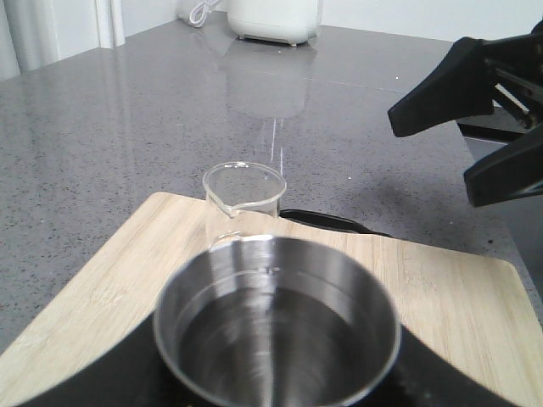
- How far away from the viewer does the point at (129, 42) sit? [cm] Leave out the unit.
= 82.0
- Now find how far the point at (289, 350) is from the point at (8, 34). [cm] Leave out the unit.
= 64.0
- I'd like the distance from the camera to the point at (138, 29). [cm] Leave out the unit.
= 90.2
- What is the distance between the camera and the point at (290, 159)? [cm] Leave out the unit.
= 45.2
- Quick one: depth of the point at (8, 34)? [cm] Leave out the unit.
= 57.2
